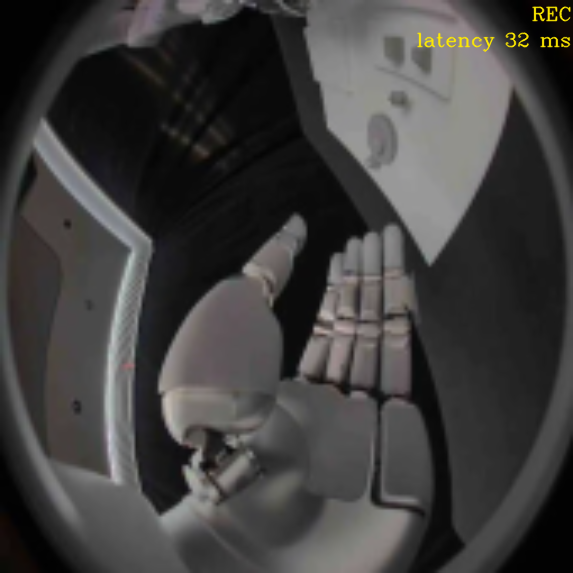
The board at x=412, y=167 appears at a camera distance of 15 centimetres.
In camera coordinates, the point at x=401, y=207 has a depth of 21 centimetres.
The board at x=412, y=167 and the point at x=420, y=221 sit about 6 centimetres from each other.
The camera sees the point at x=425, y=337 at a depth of 25 centimetres.
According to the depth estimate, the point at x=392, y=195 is 22 centimetres from the camera.
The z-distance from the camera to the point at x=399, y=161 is 17 centimetres.
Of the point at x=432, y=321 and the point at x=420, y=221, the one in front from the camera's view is the point at x=420, y=221.
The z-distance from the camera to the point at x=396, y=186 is 20 centimetres.
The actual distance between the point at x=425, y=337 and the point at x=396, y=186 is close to 23 centimetres.
